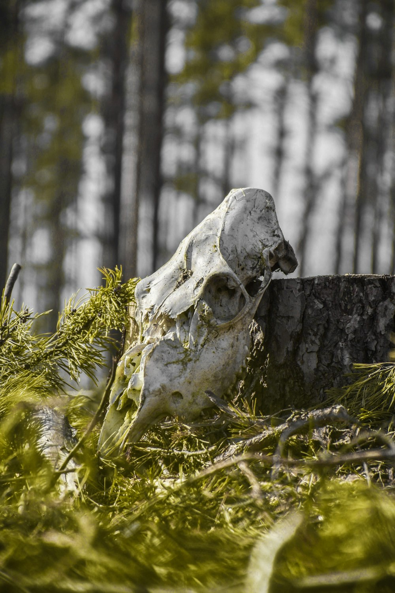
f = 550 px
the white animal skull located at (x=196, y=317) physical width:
138 mm.
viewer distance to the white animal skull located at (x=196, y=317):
576 mm.
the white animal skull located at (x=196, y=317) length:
319 mm.
